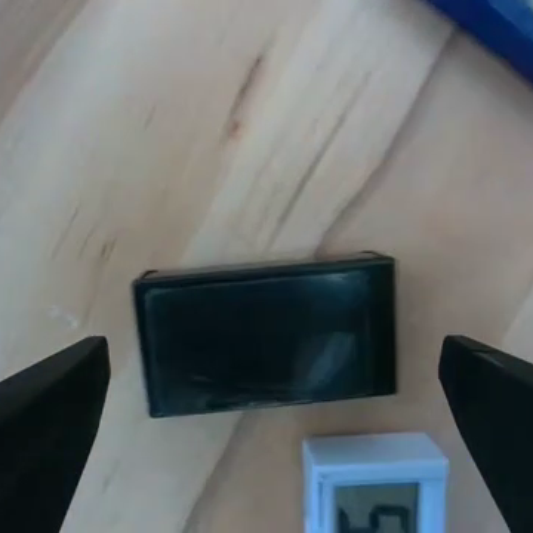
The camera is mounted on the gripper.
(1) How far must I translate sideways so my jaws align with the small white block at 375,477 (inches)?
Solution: Right: 1.0 inches.
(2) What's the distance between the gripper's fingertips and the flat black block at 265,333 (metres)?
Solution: 0.005 metres.
